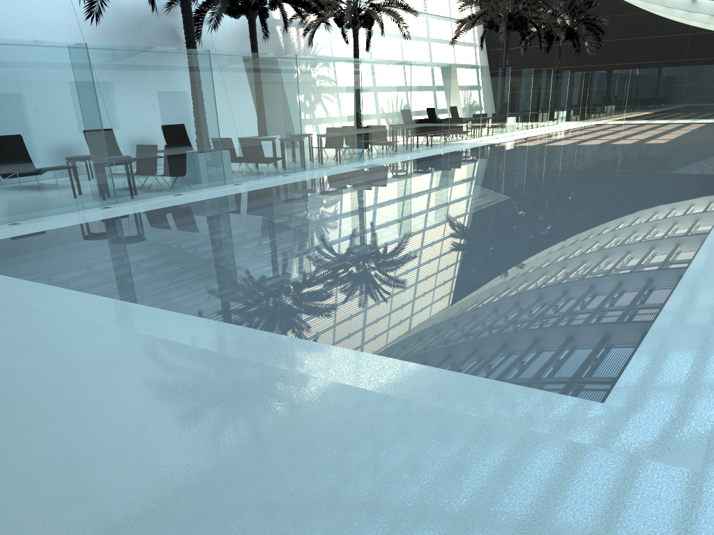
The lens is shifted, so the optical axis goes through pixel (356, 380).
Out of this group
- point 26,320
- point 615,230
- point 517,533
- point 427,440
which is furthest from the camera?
point 615,230

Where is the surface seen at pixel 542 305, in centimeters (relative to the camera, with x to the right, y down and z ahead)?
(157, -64, 517)

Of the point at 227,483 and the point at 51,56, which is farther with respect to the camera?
the point at 51,56

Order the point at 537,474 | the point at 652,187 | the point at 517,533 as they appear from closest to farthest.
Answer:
the point at 517,533, the point at 537,474, the point at 652,187

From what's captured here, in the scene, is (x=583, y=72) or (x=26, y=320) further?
(x=583, y=72)

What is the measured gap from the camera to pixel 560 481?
9.00 ft

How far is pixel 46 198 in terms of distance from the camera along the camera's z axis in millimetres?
10252

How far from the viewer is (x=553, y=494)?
265 cm

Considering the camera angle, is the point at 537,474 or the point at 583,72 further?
the point at 583,72

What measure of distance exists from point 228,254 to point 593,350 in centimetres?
468

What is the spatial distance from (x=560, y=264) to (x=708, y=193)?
5817mm

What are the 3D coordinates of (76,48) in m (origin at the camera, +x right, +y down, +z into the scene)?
(-4.69, -5.55, 10.16)

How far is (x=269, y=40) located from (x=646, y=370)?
76.7 ft

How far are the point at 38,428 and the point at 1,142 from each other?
26.9 ft

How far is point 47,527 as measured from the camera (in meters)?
2.57

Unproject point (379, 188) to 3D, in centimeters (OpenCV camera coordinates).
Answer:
(46, -392, 1240)

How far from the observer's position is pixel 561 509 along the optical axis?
255 cm

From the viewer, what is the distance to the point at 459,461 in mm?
2918

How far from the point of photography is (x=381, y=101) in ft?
58.7

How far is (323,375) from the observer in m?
3.94

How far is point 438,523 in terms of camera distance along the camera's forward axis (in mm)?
2500

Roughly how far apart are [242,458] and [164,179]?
10644 mm

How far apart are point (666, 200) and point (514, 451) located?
28.2 ft
